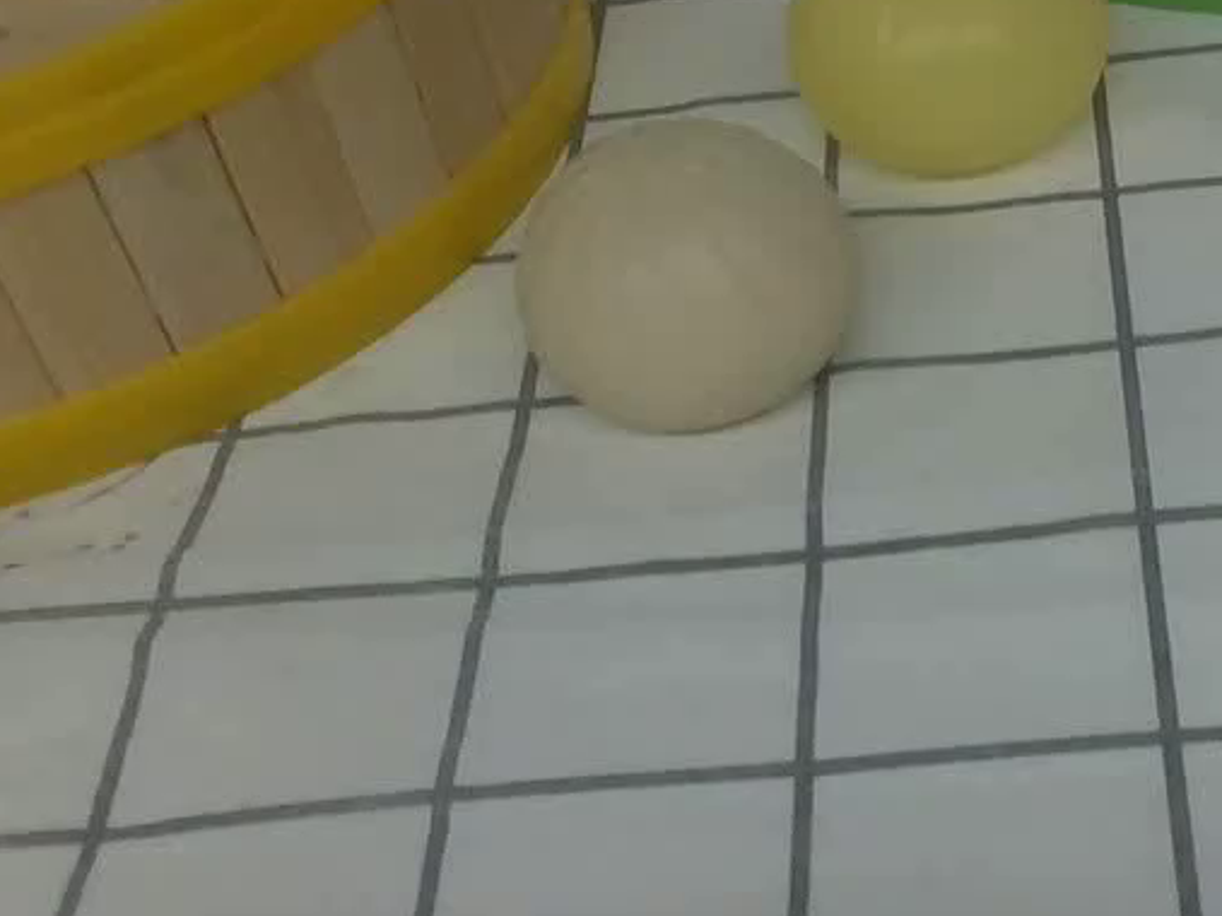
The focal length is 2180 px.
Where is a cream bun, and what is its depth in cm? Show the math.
Location: (688, 278)
Opposite edges: (519, 301), (853, 249)
Span in the image = sqrt((853 - 519)**2 + (301 - 249)**2) = 338 px
Physical span ~ 5.2 cm
Depth = focal length * physical span / span in the image = 2180 * 5.2 / 338 = 33.5 cm
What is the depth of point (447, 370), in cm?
35.2
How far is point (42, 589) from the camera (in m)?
0.332
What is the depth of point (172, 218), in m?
0.331
